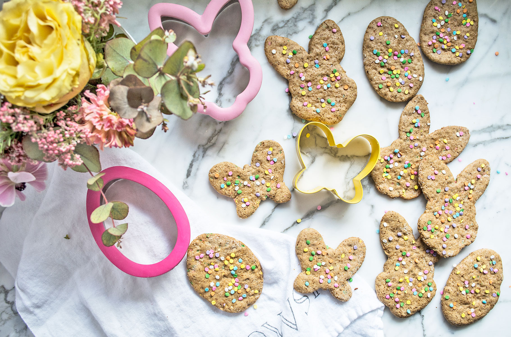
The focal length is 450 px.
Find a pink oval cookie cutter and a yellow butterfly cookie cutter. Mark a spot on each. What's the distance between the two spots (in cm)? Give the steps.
Pink oval cookie cutter: pixel (170, 204), depth ~ 37.8 cm
Yellow butterfly cookie cutter: pixel (340, 145), depth ~ 40.7 cm
Gap across the image ~ 15.9 cm
Depth gap = 40.7 - 37.8 = 2.9 cm
Straight-line distance = sqrt(gap across the image**2 + depth gap**2) = sqrt(15.9**2 + 2.9**2) = 16.2 cm
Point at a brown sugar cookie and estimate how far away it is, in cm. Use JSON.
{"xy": [314, 74], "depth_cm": 41.3}
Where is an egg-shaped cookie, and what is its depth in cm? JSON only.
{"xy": [392, 60], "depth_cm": 41.7}
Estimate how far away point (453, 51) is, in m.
0.42
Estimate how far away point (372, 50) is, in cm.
41.6
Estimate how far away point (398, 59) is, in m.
0.42
